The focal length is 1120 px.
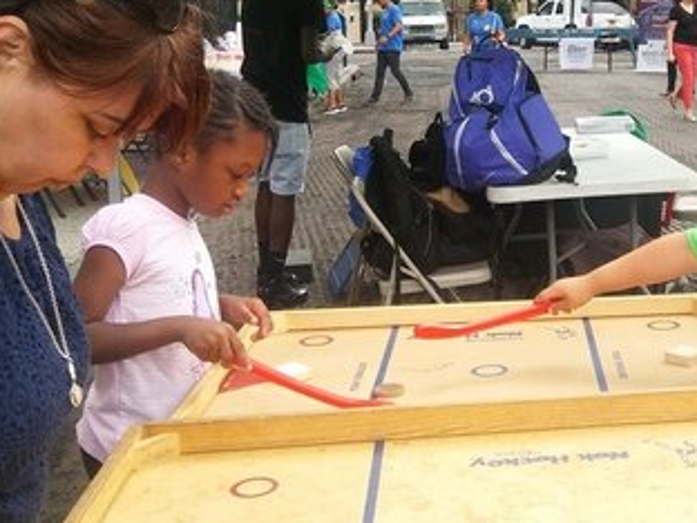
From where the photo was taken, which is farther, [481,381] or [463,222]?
[463,222]

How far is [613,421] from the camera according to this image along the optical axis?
2.08 m

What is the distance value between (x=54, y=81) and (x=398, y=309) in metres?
1.89

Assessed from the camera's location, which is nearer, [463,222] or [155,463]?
[155,463]

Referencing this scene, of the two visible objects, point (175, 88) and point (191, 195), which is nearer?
point (175, 88)

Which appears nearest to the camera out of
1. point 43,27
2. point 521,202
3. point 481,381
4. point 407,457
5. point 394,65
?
point 43,27

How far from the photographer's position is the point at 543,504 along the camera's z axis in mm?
1779

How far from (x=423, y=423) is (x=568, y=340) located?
900mm

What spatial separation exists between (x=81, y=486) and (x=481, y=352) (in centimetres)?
195

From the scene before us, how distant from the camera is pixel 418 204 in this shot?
5.55m

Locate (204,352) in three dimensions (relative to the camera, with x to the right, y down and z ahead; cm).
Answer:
(-30, 19, 245)

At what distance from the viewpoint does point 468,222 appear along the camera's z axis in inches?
226

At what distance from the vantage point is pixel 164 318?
250 centimetres

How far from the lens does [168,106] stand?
152 centimetres

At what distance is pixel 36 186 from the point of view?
1.46 m

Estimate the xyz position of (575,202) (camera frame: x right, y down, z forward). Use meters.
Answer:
(1.27, -0.33, 6.18)

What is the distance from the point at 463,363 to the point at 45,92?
1.58m

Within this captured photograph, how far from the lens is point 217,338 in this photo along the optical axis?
2.44 metres

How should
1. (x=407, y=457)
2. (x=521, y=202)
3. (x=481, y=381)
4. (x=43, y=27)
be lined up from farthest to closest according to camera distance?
1. (x=521, y=202)
2. (x=481, y=381)
3. (x=407, y=457)
4. (x=43, y=27)

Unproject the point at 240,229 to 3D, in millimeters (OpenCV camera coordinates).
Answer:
(-848, -260, 9028)

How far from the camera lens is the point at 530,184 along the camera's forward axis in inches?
214

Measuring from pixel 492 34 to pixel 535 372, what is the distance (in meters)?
17.0

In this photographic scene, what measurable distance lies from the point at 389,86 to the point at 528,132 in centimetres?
1762
